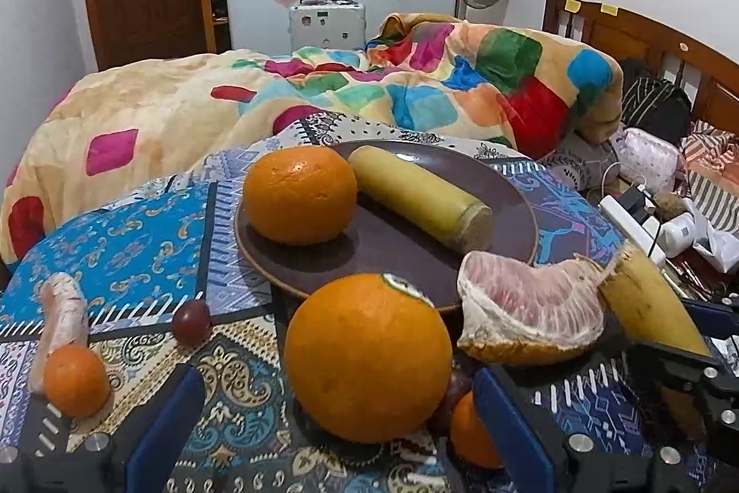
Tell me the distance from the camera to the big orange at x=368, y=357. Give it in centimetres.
The depth of the big orange at x=368, y=357 is 10.6 centimetres.
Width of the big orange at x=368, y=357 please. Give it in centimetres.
The big orange at x=368, y=357 measures 5.9 centimetres across.
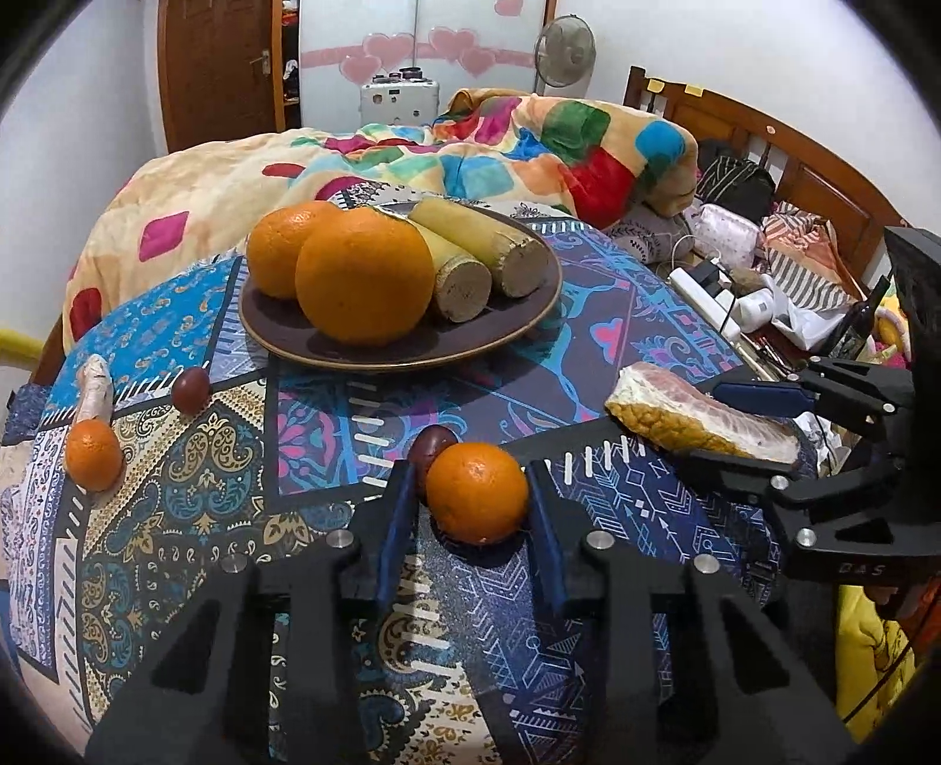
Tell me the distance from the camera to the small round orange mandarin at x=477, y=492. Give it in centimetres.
The depth of the small round orange mandarin at x=477, y=492 is 9.9 centimetres.
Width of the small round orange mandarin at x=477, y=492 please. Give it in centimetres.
The small round orange mandarin at x=477, y=492 measures 3.1 centimetres across.
